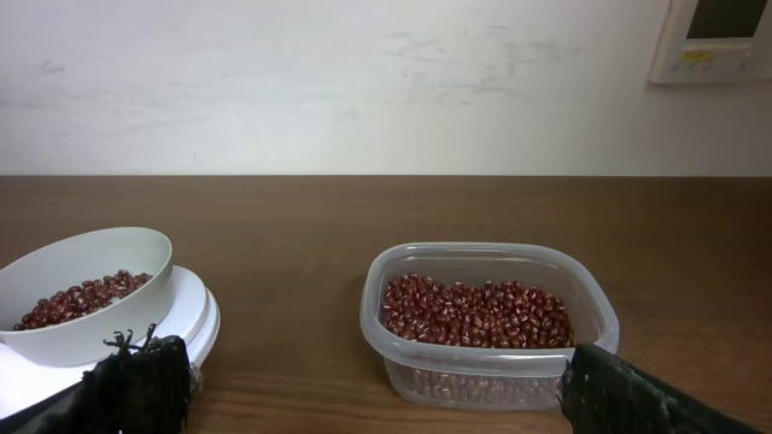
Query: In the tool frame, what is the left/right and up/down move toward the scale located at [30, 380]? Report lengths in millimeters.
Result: Move 233 mm left and 134 mm down.
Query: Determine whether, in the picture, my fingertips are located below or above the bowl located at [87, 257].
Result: The fingertips appear below the bowl located at [87, 257] in the picture.
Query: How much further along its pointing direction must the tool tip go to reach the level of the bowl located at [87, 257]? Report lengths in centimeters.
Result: About 20.7 cm along the axis.
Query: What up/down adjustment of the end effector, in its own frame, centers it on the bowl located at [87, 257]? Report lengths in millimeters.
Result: Go 94 mm down.
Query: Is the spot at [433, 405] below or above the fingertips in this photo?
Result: The spot at [433, 405] appears below the fingertips in the photo.
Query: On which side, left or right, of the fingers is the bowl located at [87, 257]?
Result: Left, as far as I can tell.
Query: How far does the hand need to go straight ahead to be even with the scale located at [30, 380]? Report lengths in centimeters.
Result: 11.5 cm forward.
